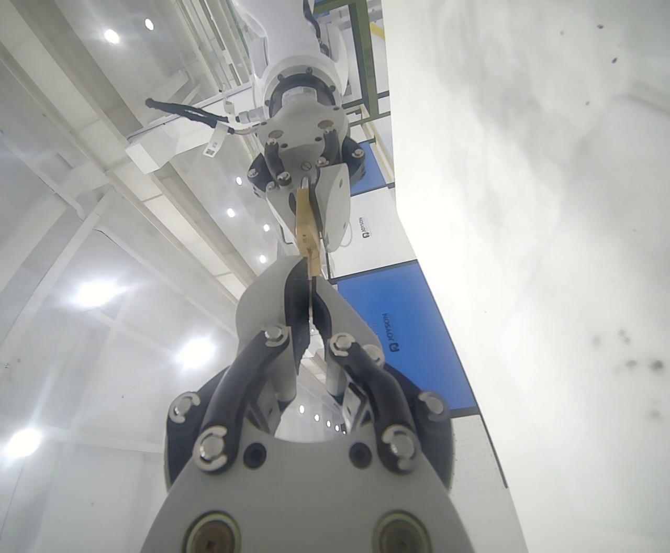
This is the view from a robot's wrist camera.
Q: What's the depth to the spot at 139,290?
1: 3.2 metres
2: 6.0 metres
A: 1
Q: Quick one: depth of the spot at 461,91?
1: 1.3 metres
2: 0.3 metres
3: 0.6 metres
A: 2
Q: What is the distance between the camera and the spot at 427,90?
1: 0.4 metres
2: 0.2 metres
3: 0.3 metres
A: 1
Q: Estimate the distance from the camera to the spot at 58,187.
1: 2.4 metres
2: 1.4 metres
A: 1
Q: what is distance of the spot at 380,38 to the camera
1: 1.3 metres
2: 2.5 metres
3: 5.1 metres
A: 2
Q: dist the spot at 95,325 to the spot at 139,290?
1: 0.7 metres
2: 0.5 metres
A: 1
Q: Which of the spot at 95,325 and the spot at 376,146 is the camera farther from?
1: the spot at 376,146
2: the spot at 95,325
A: 1
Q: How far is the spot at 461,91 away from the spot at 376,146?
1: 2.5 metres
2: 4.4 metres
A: 2
